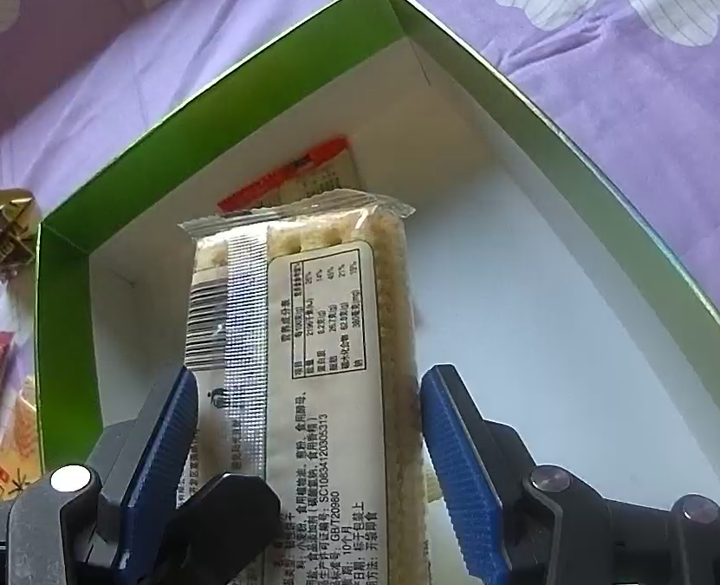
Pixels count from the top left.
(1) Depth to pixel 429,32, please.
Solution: ~18.5 centimeters.
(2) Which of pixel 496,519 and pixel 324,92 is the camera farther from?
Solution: Pixel 324,92.
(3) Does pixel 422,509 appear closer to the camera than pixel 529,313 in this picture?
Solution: Yes.
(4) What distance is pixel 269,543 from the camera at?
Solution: ~10.2 centimeters.
